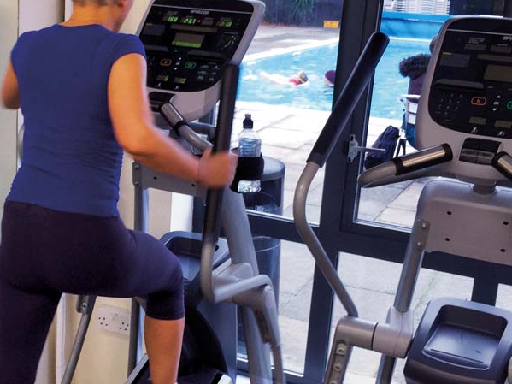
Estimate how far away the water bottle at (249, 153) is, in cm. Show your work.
Endpoints: (250, 113), (249, 194)
True span ≈ 22.6 cm
Apparent span = √((250 − 249)² + (194 − 113)²) = 81 px
Focal length ≈ 880 px
Distance = focal length × true span / apparent span = 880 × 22.6 / 81 = 245.5 cm
